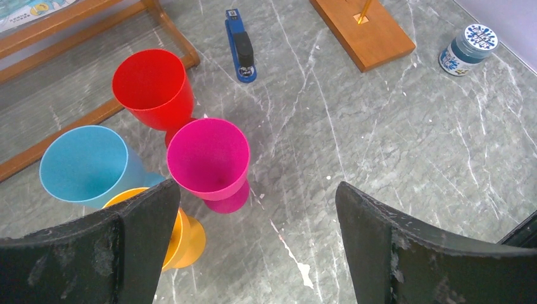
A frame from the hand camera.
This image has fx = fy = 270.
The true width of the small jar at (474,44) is 62 millimeters.
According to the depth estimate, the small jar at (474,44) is 469 millimeters from the camera.
